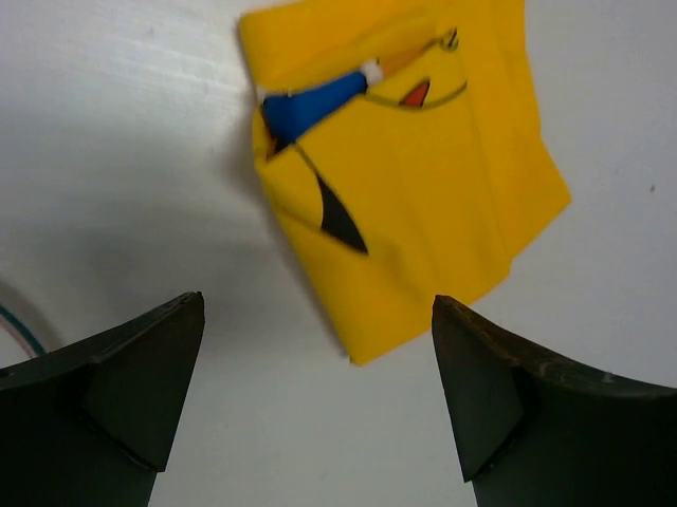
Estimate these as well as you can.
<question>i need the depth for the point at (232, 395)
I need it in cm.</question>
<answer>27.0 centimeters.</answer>
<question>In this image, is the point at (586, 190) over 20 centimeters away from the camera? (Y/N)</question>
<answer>Y.</answer>
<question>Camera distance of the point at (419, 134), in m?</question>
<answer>0.218 meters.</answer>
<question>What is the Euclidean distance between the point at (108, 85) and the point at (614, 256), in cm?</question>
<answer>41.4 centimeters.</answer>
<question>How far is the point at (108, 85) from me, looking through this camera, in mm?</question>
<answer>194 millimeters.</answer>
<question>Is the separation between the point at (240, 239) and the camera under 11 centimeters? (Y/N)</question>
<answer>N.</answer>
